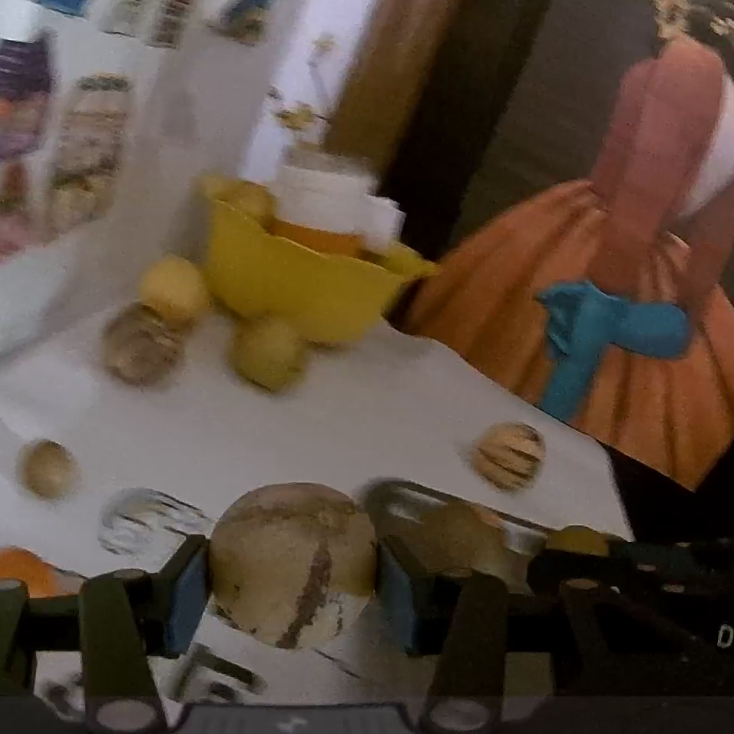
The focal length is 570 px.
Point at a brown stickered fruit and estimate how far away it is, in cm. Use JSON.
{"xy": [294, 557], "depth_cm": 13.0}
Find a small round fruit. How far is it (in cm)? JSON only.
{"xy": [47, 467], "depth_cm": 24.9}
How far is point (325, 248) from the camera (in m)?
0.455
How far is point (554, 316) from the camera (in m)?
0.763
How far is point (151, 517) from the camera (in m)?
0.273
